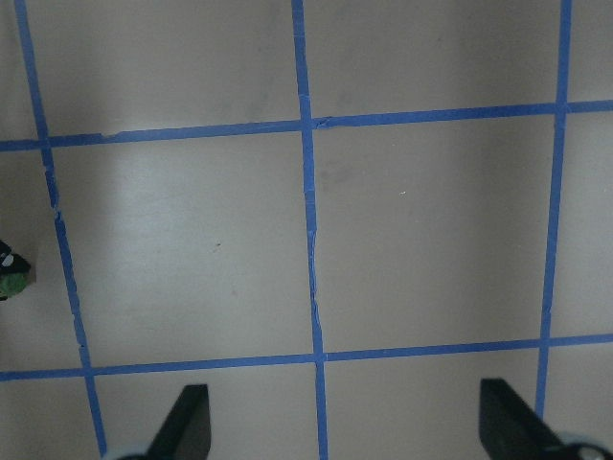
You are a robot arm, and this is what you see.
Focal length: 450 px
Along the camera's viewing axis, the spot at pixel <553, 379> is 48 centimetres out.
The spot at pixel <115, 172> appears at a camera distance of 42 centimetres.
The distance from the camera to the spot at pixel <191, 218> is 43 centimetres.
